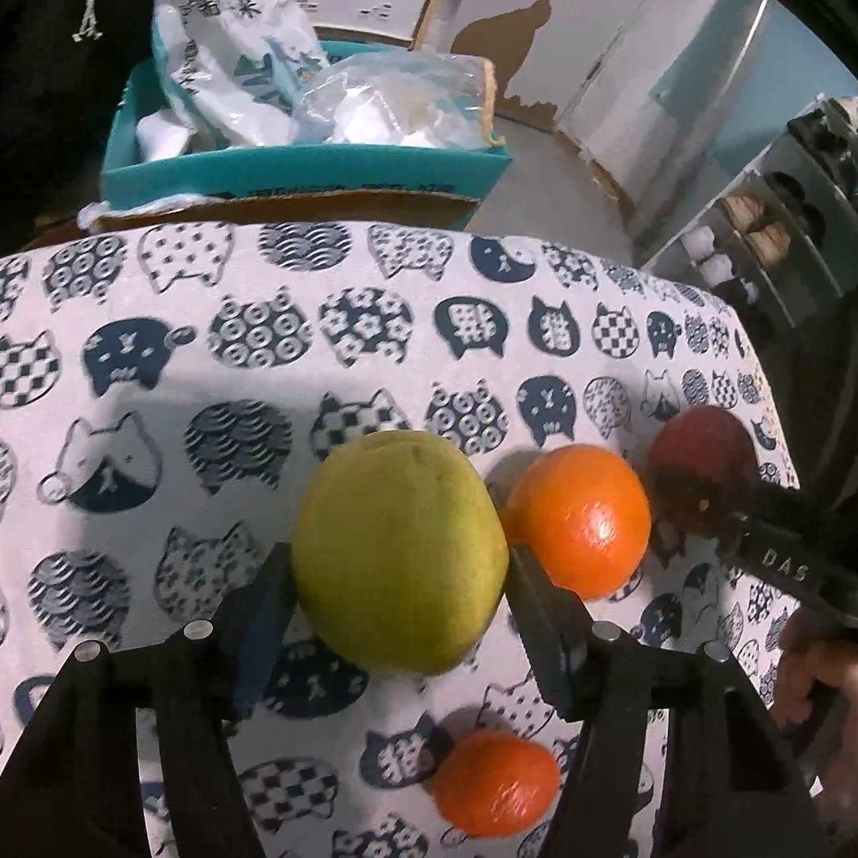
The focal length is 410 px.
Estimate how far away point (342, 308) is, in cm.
16.6
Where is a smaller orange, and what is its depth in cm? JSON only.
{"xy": [495, 783], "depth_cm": 9.6}
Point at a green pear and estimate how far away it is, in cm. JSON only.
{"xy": [399, 552], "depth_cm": 8.7}
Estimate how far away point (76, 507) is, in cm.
10.8
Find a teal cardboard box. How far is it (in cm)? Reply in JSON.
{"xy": [297, 172], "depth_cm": 24.5}
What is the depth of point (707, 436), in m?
0.162
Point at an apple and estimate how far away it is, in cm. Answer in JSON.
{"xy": [703, 443], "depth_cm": 16.2}
